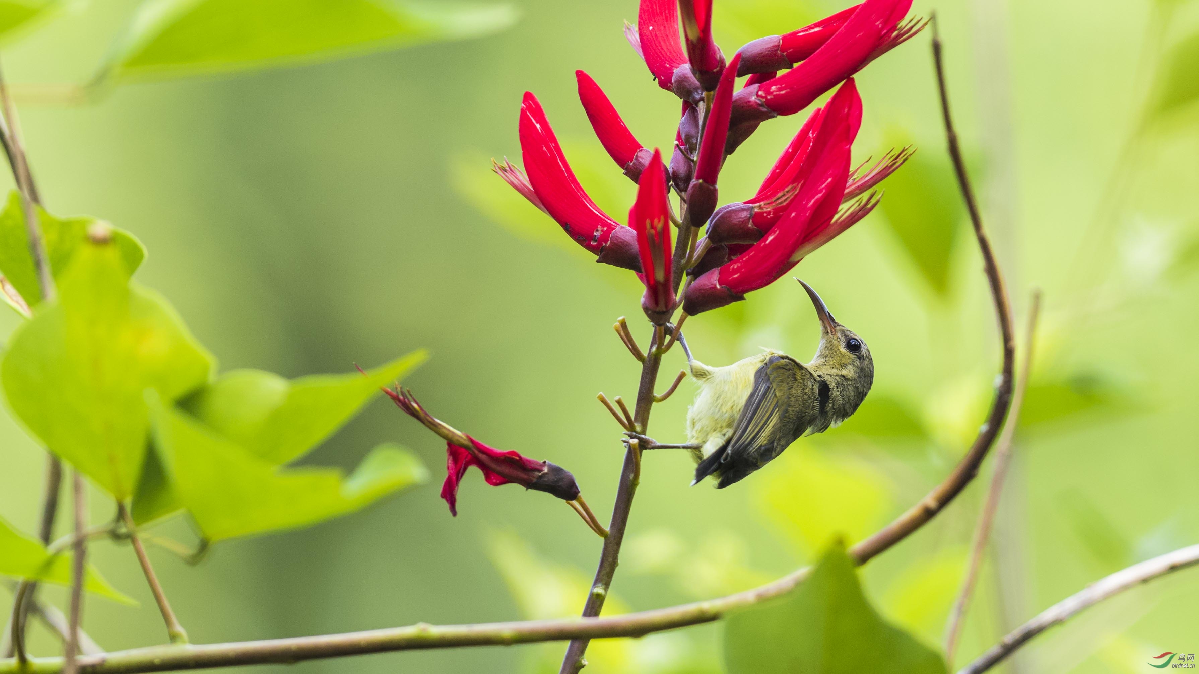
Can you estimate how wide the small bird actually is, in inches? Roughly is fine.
2

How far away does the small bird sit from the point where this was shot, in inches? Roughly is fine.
12

